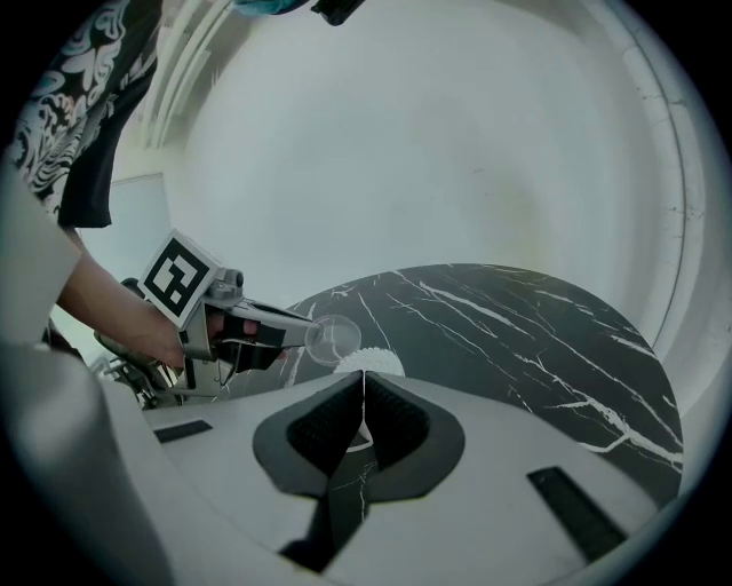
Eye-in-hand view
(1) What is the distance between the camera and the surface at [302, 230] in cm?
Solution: approx. 75.9 cm
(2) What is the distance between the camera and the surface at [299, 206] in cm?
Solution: approx. 71.0 cm
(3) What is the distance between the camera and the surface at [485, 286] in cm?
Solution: approx. 34.2 cm
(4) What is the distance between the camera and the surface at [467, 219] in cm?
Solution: approx. 48.1 cm
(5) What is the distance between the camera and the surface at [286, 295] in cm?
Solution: approx. 97.6 cm
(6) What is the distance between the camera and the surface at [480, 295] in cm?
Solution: approx. 31.4 cm
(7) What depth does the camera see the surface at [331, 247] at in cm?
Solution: approx. 74.2 cm
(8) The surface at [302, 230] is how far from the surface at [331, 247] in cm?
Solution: approx. 17.2 cm
